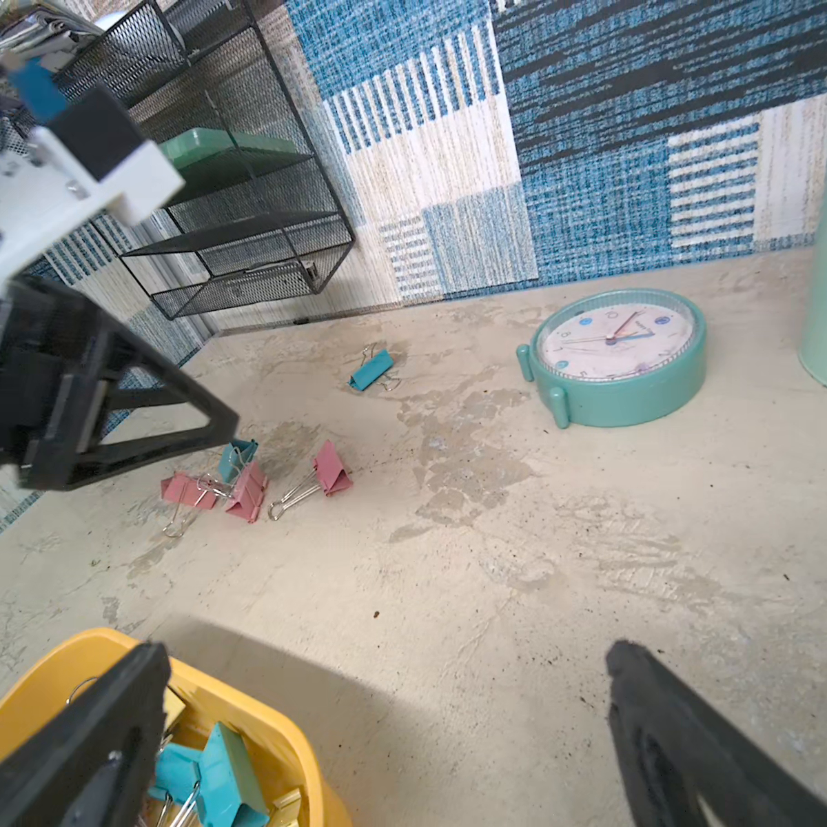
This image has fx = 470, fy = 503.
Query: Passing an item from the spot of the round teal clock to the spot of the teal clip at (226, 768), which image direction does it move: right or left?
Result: left
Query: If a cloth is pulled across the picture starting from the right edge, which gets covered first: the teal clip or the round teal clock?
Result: the round teal clock
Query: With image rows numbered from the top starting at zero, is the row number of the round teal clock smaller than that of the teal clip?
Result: yes
